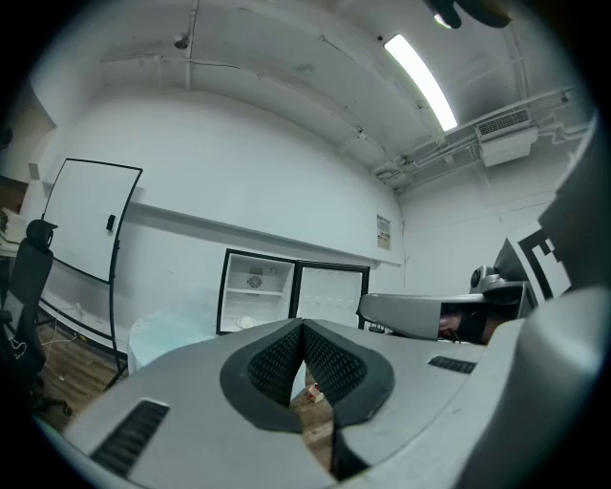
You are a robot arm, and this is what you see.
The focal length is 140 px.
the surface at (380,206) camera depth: 7.6 ft
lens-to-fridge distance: 3.1 ft
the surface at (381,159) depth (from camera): 6.7 ft
